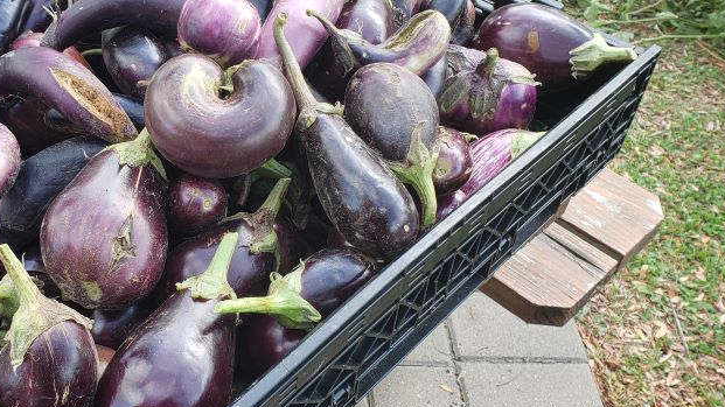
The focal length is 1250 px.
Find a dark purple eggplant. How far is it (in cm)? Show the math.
Pixel: (348, 172)
Edge pixels: (273, 25), (397, 253)
Span in the image = √((397 - 273)² + (253 - 25)²) = 260 px
Real span ≈ 19.1 cm
Distance = focal length × real span / span in the image = 1250 × 19.1 / 260 = 91.8 cm
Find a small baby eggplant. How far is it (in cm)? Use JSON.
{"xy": [42, 362], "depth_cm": 81.6}
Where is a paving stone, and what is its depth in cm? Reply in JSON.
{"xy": [534, 401], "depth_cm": 155.9}
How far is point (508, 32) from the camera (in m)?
1.144
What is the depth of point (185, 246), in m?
0.933
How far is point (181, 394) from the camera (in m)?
0.819
